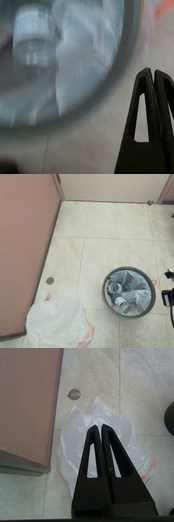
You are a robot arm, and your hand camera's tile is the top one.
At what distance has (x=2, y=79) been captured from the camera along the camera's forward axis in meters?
0.277

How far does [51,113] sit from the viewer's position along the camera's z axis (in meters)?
0.226

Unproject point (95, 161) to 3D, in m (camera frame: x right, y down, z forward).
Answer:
(0.025, 0.192, 0.561)

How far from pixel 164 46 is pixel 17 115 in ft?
1.082

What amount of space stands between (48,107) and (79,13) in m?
0.099

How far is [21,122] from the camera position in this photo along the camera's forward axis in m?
0.236

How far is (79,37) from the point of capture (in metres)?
0.219

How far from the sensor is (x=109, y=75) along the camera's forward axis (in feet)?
0.634

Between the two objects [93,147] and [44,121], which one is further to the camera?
[93,147]

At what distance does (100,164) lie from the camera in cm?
56.2

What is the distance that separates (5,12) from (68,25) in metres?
0.149

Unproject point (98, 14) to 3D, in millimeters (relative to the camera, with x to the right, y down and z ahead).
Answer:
(11, -69, 204)

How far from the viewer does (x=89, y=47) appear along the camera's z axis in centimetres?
21.1

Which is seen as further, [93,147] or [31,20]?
[93,147]

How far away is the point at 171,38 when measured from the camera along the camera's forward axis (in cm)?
43.0

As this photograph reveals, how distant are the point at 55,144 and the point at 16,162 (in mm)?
117

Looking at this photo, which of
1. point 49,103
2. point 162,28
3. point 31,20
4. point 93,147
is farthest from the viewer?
point 93,147

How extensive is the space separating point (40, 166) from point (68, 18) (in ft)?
1.535

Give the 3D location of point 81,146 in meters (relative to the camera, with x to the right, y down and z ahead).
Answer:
(-0.010, 0.150, 0.554)

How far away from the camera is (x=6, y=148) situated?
23.21 inches

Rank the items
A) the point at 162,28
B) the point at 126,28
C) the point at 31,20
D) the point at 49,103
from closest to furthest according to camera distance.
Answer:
the point at 126,28
the point at 49,103
the point at 31,20
the point at 162,28

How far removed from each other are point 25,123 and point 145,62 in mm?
312

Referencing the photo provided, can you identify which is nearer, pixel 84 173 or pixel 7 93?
pixel 7 93
